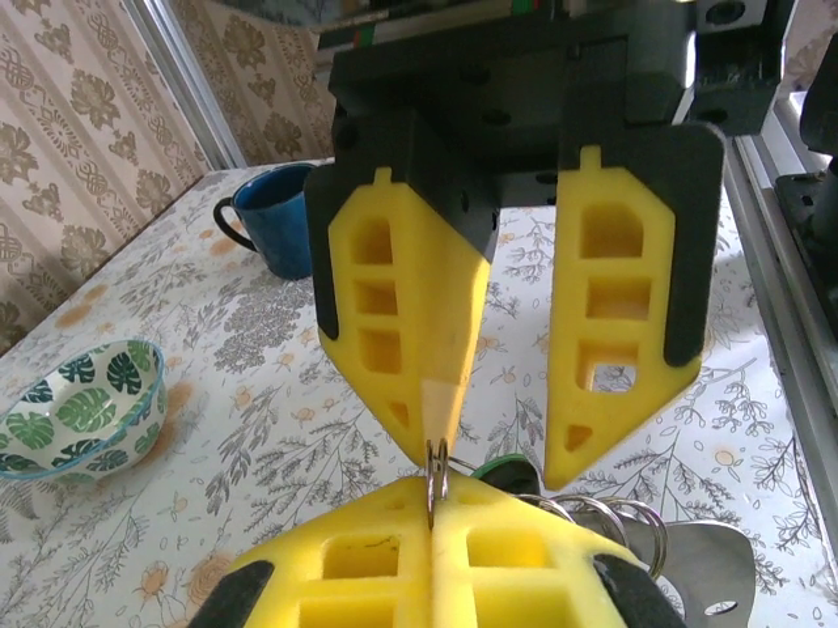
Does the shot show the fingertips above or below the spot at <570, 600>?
above
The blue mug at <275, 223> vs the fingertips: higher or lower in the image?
higher
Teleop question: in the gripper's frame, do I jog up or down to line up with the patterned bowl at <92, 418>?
down
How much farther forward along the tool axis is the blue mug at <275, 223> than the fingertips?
38.2 cm
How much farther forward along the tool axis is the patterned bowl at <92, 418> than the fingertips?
25.5 cm
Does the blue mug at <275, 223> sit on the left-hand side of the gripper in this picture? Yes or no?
yes
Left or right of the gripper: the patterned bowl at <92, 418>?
left
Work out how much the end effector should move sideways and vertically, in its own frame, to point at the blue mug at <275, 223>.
left 13.7 cm, down 5.5 cm
